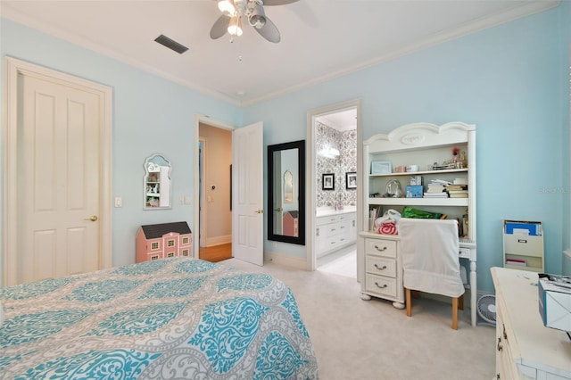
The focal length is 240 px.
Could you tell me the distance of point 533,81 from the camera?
2.18 meters

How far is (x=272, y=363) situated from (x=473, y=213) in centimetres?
219

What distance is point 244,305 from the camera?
44.7 inches

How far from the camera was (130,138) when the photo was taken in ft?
9.83

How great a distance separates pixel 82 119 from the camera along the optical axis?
266 cm

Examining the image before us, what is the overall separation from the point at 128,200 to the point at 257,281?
7.98 feet

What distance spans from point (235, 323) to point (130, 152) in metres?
2.80

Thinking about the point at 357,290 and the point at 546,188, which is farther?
the point at 357,290

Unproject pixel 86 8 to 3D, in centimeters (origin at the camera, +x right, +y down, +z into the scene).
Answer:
(-182, -166, 219)

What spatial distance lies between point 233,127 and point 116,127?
1862 mm

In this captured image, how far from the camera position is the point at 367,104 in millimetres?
3115

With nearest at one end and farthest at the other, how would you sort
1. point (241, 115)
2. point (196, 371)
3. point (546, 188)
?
1. point (196, 371)
2. point (546, 188)
3. point (241, 115)

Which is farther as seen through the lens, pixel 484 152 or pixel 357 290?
pixel 357 290

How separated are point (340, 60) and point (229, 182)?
12.2ft

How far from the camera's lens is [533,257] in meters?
2.06

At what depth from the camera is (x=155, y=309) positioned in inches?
41.6

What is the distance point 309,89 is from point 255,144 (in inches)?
47.8

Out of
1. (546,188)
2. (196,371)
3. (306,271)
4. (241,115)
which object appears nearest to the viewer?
(196,371)

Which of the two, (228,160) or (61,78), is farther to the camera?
(228,160)

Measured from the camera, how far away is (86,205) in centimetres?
269

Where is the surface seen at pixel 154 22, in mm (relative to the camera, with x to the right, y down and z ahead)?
(-1302, -1666, 2377)

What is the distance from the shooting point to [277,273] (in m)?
3.51

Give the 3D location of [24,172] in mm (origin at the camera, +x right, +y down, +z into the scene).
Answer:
(-2522, -168, 2307)
